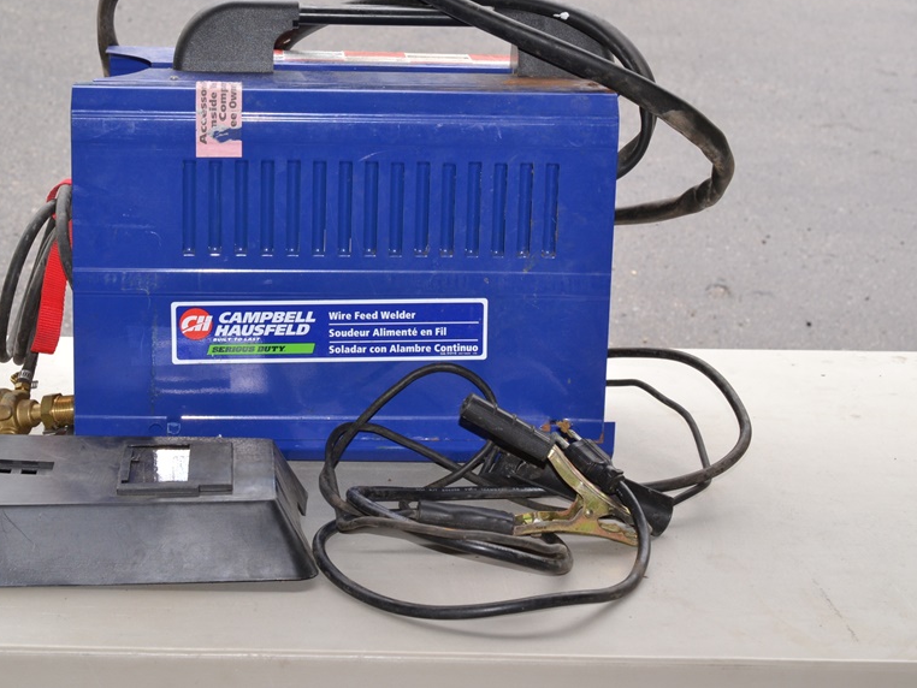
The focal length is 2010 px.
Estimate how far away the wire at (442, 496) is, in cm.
152.1
